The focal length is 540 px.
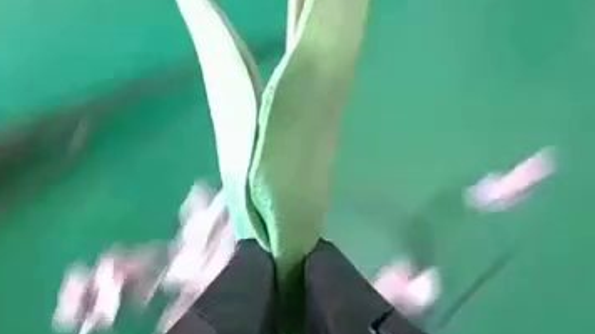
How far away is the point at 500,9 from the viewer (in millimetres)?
343

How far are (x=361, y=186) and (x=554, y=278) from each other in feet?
0.367

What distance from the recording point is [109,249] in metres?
0.263

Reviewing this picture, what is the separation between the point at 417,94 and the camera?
317mm

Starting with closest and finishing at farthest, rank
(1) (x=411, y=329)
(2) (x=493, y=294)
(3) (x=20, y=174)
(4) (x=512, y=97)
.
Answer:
1. (1) (x=411, y=329)
2. (3) (x=20, y=174)
3. (2) (x=493, y=294)
4. (4) (x=512, y=97)

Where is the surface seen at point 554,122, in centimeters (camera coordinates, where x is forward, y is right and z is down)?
(32.9, 14.4, -2.5)

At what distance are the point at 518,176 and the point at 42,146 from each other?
25.8cm

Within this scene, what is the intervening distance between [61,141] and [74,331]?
97 millimetres

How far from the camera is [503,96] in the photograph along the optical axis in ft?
1.074

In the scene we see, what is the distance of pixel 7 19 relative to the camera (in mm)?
283

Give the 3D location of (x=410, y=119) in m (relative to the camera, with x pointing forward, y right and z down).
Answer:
(0.312, 0.061, -0.027)

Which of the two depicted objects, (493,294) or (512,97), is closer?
(493,294)

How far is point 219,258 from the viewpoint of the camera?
0.894 feet

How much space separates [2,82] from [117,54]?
0.064 metres

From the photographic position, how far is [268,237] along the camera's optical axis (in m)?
0.103

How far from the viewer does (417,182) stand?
30.3 cm

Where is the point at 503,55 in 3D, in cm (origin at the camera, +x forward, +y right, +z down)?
(33.5, 11.9, -6.5)

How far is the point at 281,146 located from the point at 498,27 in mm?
278

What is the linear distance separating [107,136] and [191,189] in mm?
53

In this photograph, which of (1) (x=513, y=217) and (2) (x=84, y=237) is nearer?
(2) (x=84, y=237)

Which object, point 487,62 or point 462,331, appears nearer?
point 462,331

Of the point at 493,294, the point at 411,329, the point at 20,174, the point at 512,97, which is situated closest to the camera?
the point at 411,329

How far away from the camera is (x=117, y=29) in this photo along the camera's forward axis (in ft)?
0.963
